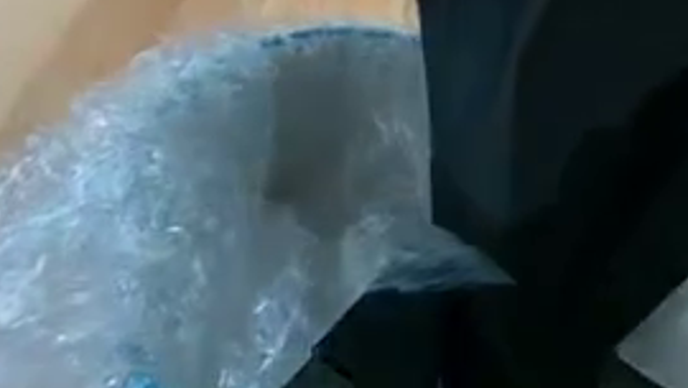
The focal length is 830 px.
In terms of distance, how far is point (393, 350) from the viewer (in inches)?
2.97

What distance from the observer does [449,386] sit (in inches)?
3.68

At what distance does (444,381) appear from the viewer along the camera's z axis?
0.094 m

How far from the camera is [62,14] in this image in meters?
0.258

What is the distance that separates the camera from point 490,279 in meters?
0.094

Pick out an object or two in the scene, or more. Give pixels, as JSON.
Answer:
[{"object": "bubble wrap", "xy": [368, 274]}]
